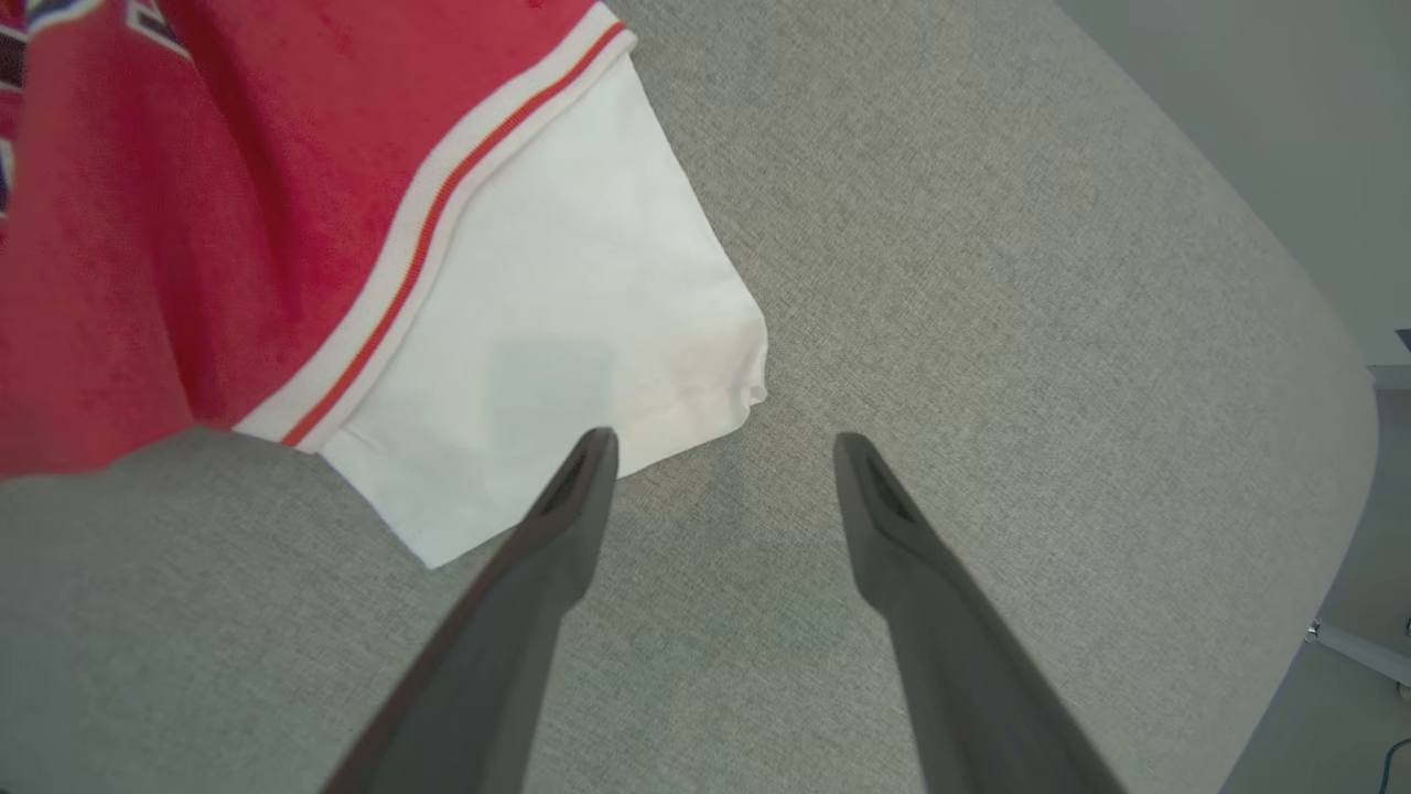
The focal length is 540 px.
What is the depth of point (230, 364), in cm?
15.4
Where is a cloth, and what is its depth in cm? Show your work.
Position in the image: (590, 323)
Edges: (382, 516), (705, 218)
Size in the image = √((705 − 382)² + (516 − 218)²) = 439 px
Actual size ≈ 13.8 cm
Depth = focal length × actual size / size in the image = 540 × 13.8 / 439 = 17.0 cm
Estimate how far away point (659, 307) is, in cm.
17.4
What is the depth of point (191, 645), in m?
0.164
